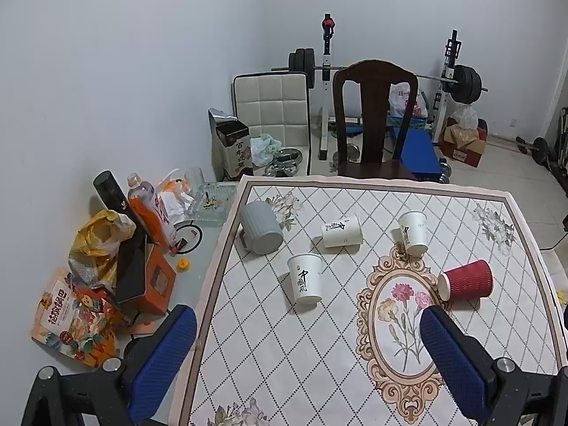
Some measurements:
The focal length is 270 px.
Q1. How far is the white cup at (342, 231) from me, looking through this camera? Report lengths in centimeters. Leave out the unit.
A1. 60.6

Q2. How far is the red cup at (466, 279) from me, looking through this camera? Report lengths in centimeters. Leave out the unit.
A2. 49.0

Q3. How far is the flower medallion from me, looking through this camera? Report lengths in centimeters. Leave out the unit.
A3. 51.5

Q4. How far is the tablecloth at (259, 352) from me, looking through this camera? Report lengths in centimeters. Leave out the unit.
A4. 48.5

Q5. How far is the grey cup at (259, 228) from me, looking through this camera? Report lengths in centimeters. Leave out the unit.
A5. 60.4

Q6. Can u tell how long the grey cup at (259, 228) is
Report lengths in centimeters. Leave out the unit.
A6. 13.0

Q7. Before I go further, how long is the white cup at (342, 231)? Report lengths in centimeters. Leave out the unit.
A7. 9.1

